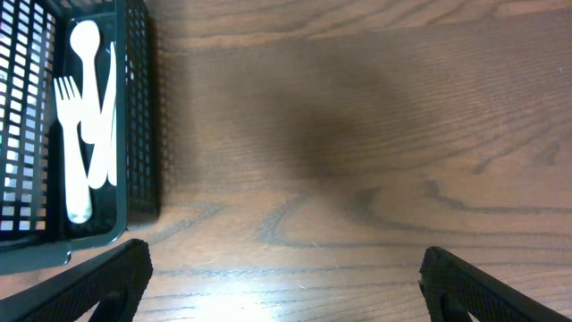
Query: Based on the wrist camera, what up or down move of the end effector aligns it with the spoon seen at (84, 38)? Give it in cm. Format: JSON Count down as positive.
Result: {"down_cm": -6.0}
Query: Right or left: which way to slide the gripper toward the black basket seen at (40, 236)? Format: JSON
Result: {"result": "left"}
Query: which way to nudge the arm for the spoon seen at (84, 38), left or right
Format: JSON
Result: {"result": "left"}
